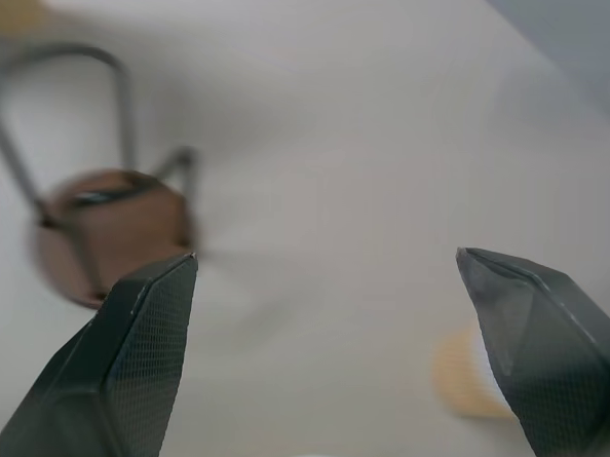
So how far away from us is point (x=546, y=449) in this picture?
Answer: 71 millimeters
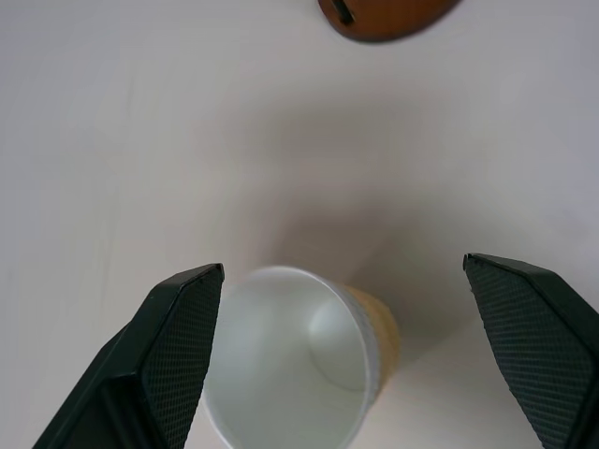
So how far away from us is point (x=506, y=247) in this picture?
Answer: 179 millimeters
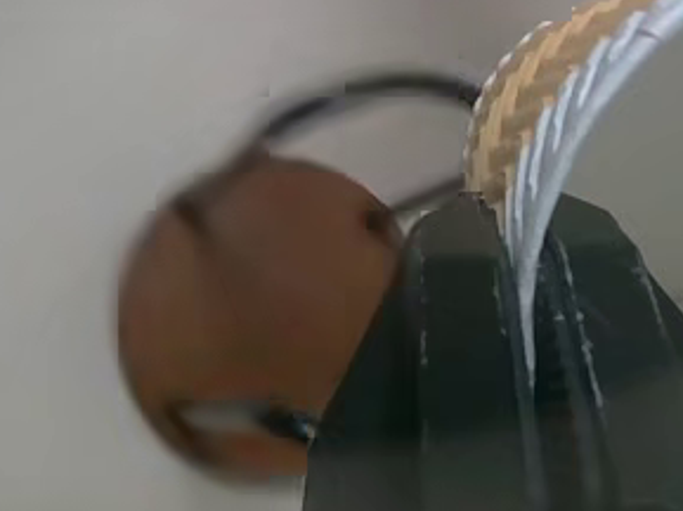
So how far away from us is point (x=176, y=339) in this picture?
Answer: 301 millimeters
